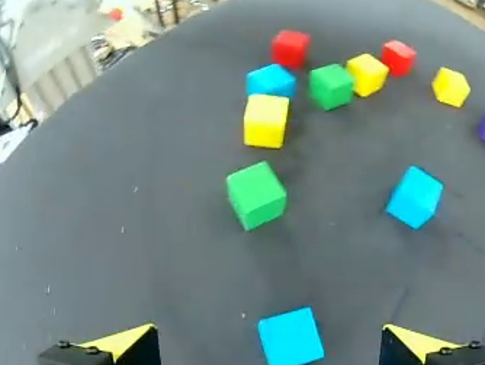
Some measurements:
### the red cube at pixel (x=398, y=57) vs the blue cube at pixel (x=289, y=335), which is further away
The red cube is deeper.

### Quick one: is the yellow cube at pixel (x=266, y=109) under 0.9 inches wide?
nope

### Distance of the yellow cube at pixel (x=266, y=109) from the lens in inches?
The depth is 9.0 inches.

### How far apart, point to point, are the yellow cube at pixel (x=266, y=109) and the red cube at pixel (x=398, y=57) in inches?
Best guess: 7.3 inches.

